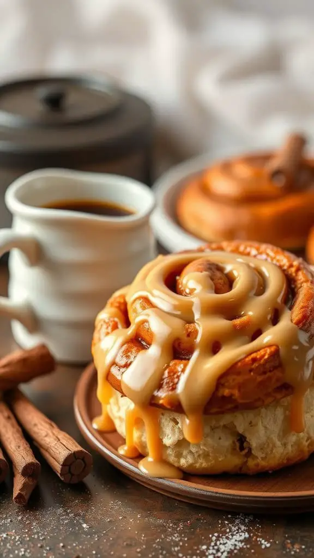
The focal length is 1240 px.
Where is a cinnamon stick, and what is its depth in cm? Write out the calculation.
Location: (50, 440)
Opposite edges: (7, 392), (84, 477)
Apparent size = √((84 − 7)² + (477 − 392)²) = 115 px
True size ≈ 5.9 cm
Depth = focal length × true size ÷ apparent size = 1240 × 5.9 ÷ 115 = 63.6 cm
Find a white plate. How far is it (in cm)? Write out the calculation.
Location: (170, 198)
Opposite edges: (162, 245), (197, 157)
Apparent size = √((197 − 162)² + (245 − 157)²) = 95 px
True size ≈ 6.5 cm
Depth = focal length × true size ÷ apparent size = 1240 × 6.5 ÷ 95 = 84.8 cm
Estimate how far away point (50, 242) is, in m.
0.710
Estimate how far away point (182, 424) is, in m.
0.603
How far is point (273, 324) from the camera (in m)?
0.615
